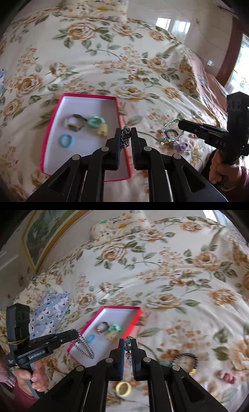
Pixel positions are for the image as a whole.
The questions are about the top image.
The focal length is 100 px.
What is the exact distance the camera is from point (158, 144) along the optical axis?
0.909 feet

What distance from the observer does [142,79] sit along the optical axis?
1.868ft

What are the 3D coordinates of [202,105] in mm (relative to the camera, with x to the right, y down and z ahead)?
(570, -6, 558)

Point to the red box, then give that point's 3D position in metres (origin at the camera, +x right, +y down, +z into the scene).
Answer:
(51,124), at (-0.221, 0.052, 0.217)

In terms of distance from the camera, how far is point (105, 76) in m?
0.495

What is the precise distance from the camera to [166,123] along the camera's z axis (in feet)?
1.157

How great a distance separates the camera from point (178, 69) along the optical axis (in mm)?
685

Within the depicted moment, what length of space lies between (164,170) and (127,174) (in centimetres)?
19.0

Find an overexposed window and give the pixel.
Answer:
[242,65]

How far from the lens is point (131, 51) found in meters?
0.567

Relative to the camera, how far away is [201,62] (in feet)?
3.224

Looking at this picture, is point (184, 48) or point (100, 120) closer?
point (100, 120)

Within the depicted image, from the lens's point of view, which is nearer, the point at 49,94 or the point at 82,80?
the point at 49,94

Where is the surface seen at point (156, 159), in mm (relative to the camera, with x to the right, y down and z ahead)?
(24, 42, 66)

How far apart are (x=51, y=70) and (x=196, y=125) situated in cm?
60.2

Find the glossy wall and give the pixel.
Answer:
[172,25]

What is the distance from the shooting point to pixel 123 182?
0.594ft

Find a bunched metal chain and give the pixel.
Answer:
[125, 137]

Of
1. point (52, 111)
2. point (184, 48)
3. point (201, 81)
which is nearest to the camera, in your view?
point (52, 111)

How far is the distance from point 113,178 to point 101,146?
0.095 m

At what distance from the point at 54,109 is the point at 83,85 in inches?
7.29
